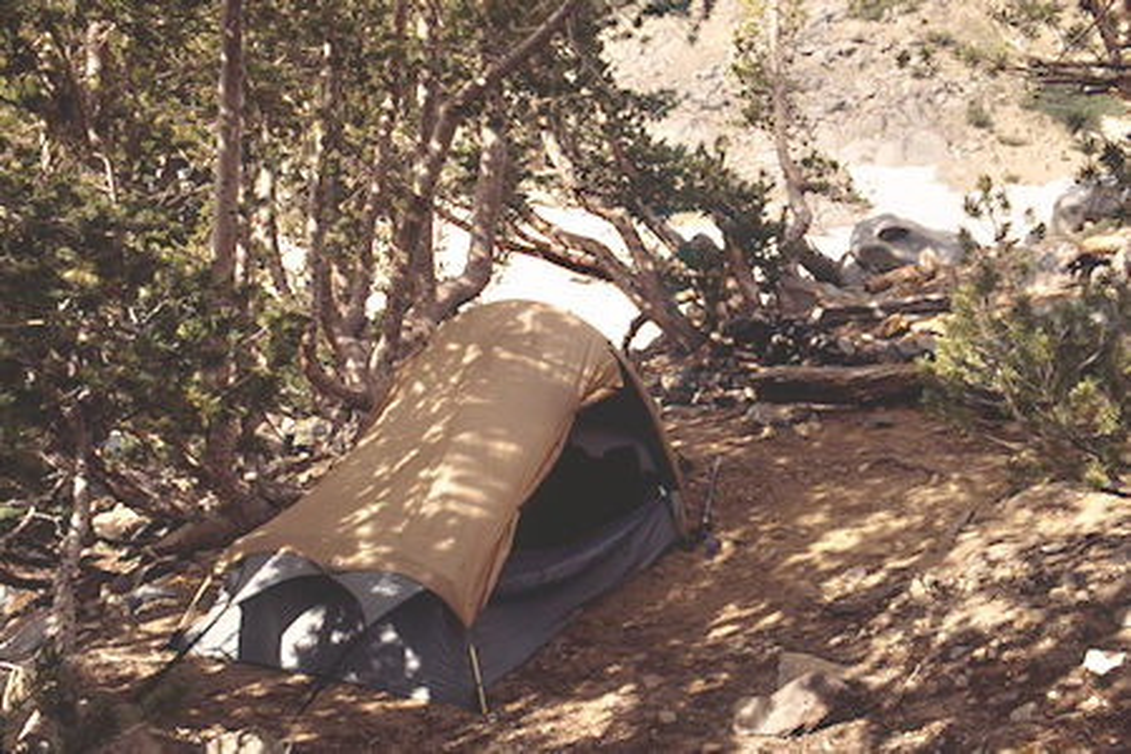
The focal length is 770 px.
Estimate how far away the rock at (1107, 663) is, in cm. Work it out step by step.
Edge pixels: (1083, 659), (1125, 664)
Actual size: about 23.0 cm
Size in pixels = sqrt((1125 - 1083)^2 + (664 - 659)^2) = 42 px
Depth = focal length * actual size / size in pixels = 770 * 23.0 / 42 = 421.7 cm
